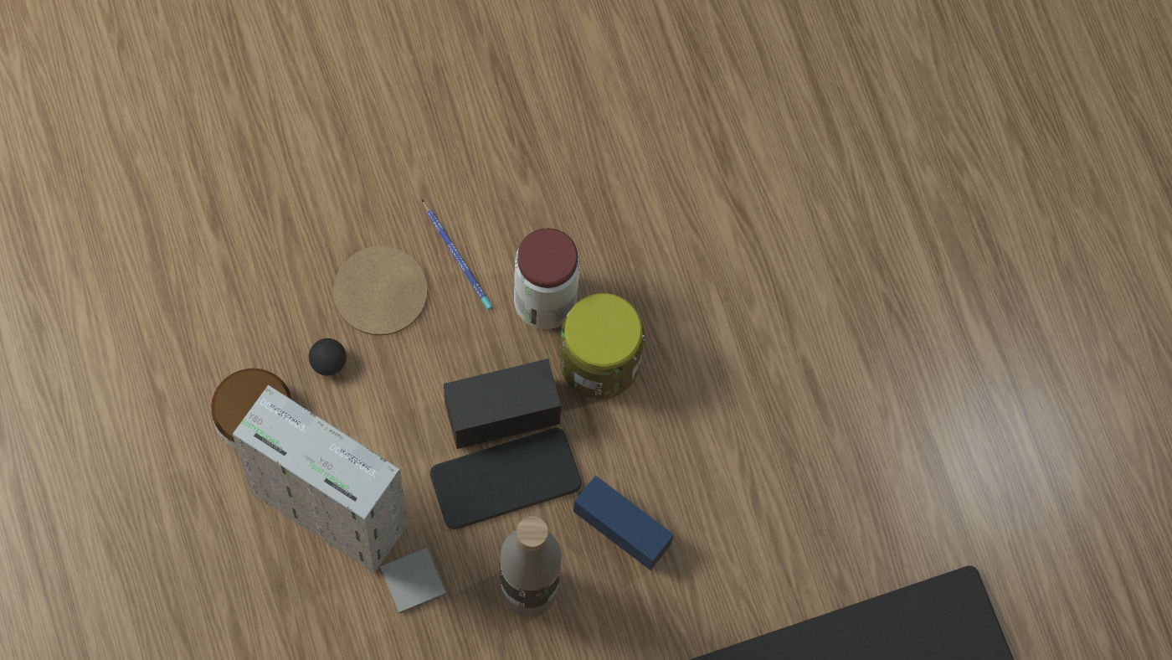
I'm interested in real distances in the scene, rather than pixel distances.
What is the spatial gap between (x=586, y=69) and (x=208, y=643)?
0.756 m

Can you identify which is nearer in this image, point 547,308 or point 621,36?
point 547,308

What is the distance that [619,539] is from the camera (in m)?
2.801

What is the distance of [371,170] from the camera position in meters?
2.953

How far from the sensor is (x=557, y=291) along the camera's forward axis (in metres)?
2.788

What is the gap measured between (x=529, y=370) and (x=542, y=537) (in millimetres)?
278

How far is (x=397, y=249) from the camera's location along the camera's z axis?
292.0 centimetres

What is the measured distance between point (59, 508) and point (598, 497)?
22.12 inches

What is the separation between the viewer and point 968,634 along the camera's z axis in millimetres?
2794

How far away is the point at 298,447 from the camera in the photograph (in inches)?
103.34

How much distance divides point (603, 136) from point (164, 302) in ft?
1.674

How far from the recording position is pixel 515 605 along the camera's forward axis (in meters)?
2.766

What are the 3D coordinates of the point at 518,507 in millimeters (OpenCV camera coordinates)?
(-70, 185, 2827)

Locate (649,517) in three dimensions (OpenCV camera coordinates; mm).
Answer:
(65, 193, 2793)

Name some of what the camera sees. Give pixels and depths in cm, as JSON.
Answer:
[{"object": "jar", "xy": [601, 346], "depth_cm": 278.4}]

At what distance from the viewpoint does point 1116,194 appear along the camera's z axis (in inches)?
117.04

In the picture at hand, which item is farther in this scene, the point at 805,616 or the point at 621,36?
the point at 621,36
